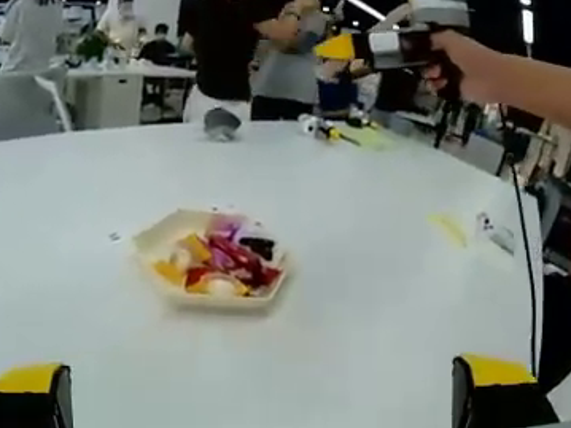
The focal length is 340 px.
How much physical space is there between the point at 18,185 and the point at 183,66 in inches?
140.98

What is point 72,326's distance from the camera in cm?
28.9

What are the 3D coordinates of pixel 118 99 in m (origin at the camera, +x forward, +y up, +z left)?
(2.458, 0.963, 1.383)

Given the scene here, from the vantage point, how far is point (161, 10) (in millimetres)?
4542

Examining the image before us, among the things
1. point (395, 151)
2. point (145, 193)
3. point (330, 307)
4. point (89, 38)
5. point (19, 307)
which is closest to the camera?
point (19, 307)

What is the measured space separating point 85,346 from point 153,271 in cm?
13.4

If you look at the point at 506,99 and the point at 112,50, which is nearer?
the point at 506,99

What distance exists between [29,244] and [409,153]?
1.508 meters

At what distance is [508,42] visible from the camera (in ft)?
12.078

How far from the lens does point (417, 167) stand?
49.87 inches

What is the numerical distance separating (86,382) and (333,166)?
2.884ft

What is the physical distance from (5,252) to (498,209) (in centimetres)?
136.6

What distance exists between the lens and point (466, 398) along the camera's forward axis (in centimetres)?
8.0

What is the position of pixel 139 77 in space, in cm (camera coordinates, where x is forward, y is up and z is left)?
(249.8, 116.5, 122.3)

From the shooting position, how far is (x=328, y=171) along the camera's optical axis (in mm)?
953

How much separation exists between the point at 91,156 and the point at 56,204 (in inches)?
10.16

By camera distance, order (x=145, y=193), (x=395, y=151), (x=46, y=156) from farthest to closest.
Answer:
(x=395, y=151)
(x=46, y=156)
(x=145, y=193)

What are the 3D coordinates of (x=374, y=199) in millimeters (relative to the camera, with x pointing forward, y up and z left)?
(827, 35, -224)

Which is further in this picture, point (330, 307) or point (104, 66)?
point (104, 66)

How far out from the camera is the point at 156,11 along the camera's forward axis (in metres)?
4.512

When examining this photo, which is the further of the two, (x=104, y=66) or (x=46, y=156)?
(x=104, y=66)

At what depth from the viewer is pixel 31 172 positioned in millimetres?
560

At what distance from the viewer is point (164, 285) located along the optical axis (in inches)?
14.06
